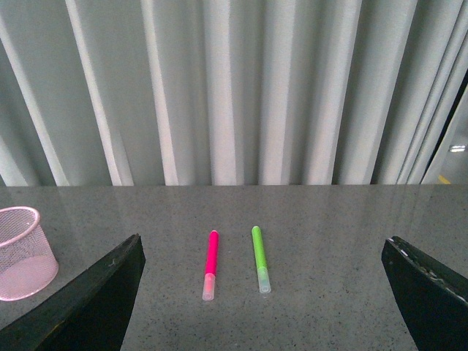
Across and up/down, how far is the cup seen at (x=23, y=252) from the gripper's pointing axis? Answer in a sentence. To line the gripper up with the cup seen at (x=23, y=252) in its own frame, it should move 27.7 cm left and 19.5 cm down.
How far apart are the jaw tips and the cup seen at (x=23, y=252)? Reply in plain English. Distance from the fingertips to the cup seen at (x=23, y=252): 39.0 cm.
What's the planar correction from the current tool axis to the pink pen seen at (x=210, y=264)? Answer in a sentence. In its own frame, the gripper should go toward the pink pen seen at (x=210, y=264) by 4.4 cm left and 26.1 cm down.
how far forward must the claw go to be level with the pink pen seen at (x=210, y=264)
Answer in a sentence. Along where the gripper points, the separation between its tips and the pink pen seen at (x=210, y=264) is 24.0 cm.
